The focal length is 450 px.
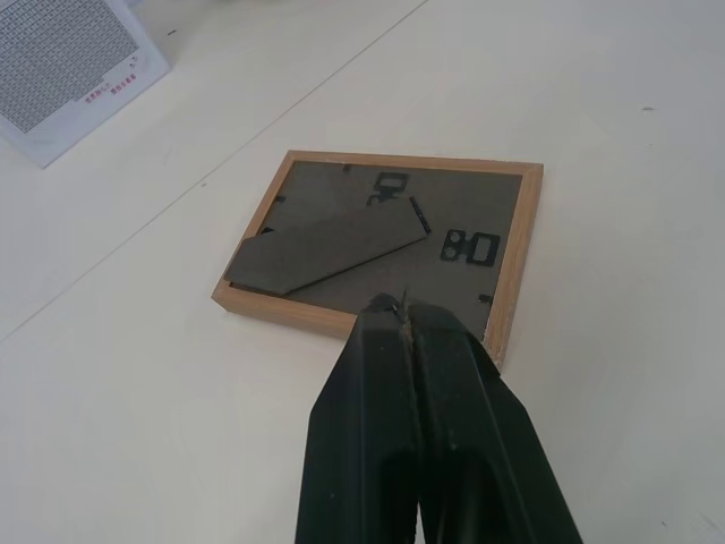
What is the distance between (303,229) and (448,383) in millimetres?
192

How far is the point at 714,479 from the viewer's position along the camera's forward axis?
0.531 ft

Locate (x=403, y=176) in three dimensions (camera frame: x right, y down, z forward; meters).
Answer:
(0.023, -0.054, 0.249)

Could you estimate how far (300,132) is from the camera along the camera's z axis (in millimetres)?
334

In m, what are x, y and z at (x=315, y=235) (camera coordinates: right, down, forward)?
(-0.025, -0.021, 0.242)

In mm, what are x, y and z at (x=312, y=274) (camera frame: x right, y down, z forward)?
(-26, 1, 228)

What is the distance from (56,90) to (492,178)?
39.8 centimetres

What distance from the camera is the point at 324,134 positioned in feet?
1.07

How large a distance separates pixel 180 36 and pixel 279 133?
24.3cm

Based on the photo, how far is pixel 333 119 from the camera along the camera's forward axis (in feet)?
1.08

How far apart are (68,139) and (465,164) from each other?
1.281 ft

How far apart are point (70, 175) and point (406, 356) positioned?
0.44 m

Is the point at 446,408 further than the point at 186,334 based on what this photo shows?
No

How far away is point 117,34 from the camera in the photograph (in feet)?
1.32

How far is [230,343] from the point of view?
0.820 feet

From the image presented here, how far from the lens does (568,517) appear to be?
5.3 cm

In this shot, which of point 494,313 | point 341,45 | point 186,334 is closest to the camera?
point 494,313

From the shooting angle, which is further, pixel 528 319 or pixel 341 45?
pixel 341 45

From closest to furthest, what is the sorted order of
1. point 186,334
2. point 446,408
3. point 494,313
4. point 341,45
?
point 446,408, point 494,313, point 186,334, point 341,45

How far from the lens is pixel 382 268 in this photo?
0.22m

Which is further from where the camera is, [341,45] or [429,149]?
[341,45]

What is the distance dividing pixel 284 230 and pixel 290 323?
0.05m

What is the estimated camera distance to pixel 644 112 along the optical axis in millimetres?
255
